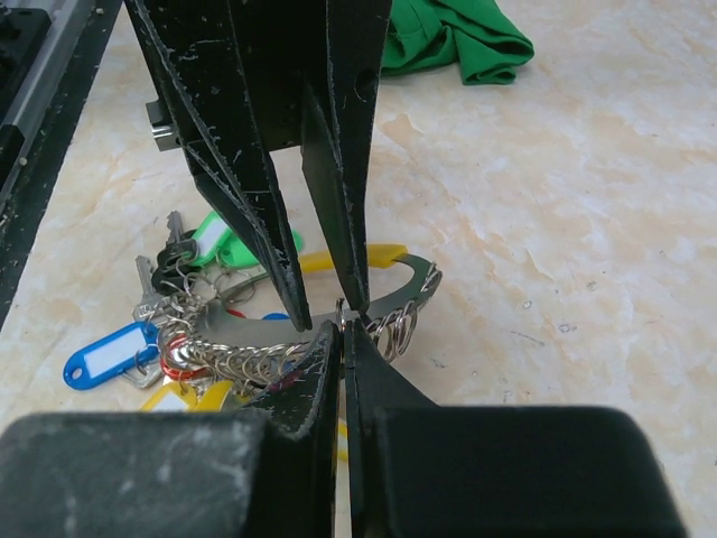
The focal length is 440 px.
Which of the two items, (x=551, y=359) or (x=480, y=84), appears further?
(x=480, y=84)

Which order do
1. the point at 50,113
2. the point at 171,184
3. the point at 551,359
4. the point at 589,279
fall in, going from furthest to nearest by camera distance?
the point at 50,113
the point at 171,184
the point at 589,279
the point at 551,359

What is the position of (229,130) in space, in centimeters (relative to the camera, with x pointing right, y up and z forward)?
(-3.7, 4.0, 12.4)

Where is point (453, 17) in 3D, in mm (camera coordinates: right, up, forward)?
(82, 222, 379)

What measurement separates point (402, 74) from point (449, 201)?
0.15 m

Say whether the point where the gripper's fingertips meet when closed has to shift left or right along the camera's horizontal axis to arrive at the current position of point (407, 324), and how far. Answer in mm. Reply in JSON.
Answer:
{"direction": "right", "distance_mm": 23}

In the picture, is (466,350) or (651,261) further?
(651,261)

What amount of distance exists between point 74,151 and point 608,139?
40.6cm

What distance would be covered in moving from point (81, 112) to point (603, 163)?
403mm

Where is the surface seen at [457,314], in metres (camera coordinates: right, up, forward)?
(0.057, -0.024, 0.252)

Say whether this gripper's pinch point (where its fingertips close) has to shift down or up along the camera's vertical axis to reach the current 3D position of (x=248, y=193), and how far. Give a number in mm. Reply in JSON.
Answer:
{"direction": "up", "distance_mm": 44}

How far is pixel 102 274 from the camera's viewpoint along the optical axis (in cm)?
25.4

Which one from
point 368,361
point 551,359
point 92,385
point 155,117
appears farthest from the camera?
point 551,359

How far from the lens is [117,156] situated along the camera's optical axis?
308 mm

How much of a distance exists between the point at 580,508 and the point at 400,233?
0.26m

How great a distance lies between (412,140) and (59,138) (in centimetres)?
27.2

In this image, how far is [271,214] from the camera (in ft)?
0.45

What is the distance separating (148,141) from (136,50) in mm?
125

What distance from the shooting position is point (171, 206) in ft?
0.94

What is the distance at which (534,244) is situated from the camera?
285 millimetres

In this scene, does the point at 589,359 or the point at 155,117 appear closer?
the point at 155,117

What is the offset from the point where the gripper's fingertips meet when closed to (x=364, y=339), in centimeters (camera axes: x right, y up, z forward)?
(0.5, 0.1, -2.5)

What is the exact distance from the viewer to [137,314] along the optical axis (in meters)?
0.24

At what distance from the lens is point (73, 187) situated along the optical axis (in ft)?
0.95

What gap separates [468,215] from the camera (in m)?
0.29

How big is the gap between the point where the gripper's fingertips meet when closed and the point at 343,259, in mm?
26

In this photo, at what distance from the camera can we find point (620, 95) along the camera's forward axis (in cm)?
38.6
